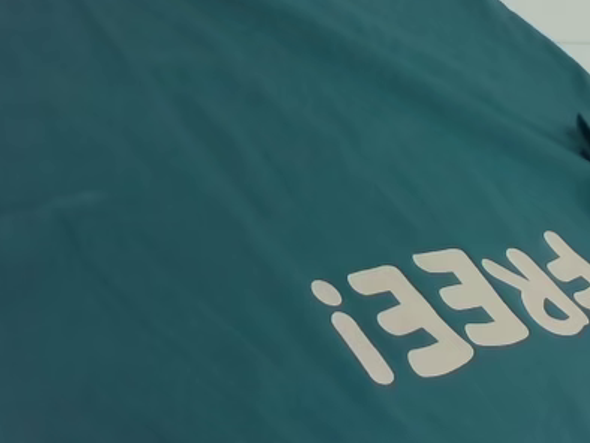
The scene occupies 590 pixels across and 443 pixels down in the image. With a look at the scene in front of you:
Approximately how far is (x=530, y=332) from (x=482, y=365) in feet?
0.128

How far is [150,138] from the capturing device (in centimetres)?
36.8

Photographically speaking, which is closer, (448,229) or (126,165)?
(126,165)

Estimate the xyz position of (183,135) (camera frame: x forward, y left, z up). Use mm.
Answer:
(379, 46, 35)

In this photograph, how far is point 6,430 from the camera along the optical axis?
0.244m

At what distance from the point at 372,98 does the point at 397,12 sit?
0.385 feet

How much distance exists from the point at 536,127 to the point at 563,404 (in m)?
0.205

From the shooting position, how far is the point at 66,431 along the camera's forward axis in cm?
25.1

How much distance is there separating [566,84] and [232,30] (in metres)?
0.233

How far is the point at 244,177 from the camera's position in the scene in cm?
37.4

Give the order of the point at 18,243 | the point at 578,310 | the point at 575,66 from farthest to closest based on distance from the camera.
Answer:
1. the point at 575,66
2. the point at 578,310
3. the point at 18,243

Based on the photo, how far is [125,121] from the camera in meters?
0.370

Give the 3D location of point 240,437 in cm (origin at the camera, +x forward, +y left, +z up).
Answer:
(27.3, 1.6, -6.5)

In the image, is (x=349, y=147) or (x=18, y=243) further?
(x=349, y=147)

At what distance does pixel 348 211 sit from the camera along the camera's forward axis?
38.6 centimetres

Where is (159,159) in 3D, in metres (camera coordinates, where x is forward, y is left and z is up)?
(0.360, 0.053, 0.024)

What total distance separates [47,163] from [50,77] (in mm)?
56

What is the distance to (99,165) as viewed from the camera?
34.3 centimetres

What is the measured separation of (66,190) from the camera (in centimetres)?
32.5

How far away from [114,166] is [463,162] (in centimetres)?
18.7

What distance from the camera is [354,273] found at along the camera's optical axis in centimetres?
35.7

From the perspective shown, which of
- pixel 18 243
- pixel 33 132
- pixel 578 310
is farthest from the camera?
pixel 578 310

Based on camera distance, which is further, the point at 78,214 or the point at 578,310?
the point at 578,310
